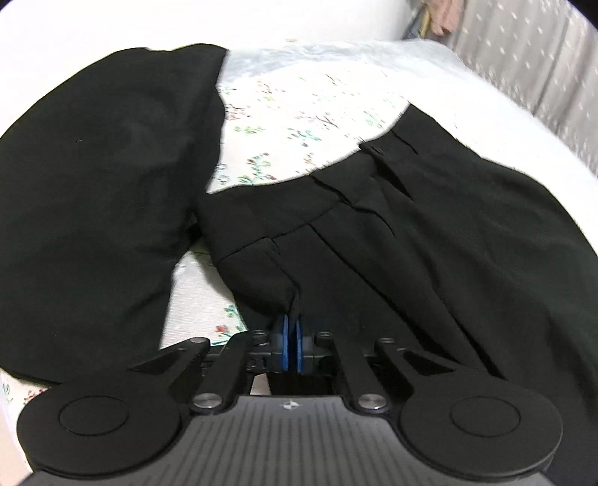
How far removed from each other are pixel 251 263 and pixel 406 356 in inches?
3.82

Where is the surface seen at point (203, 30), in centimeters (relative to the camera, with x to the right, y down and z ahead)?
(-36.0, -92.0, 83.3)

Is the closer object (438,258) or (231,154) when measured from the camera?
(438,258)

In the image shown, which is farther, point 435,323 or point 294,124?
point 294,124

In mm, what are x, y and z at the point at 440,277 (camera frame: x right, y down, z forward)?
(99, 16, 166)

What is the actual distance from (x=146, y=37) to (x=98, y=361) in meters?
1.143

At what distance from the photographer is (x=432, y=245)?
183 mm

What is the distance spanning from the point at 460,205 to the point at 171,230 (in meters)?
0.232

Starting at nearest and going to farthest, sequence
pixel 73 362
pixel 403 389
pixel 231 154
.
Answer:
1. pixel 403 389
2. pixel 73 362
3. pixel 231 154

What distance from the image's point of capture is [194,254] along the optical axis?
0.171m

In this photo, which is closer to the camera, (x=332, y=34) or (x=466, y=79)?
(x=466, y=79)

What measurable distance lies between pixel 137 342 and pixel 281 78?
390mm

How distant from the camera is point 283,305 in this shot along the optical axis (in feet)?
0.461

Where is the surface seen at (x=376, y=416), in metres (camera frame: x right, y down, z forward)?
(0.020, 0.038, 0.055)

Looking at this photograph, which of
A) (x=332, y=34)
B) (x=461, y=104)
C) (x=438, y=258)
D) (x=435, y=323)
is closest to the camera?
(x=435, y=323)

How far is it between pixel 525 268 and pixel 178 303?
272mm

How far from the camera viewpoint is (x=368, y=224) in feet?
0.606

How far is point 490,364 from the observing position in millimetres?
129

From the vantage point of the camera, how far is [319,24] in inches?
45.76

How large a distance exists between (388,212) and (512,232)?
5.35 inches

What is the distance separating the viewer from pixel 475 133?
0.331 m

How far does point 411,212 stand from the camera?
198 millimetres

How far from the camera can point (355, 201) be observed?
20.0 centimetres
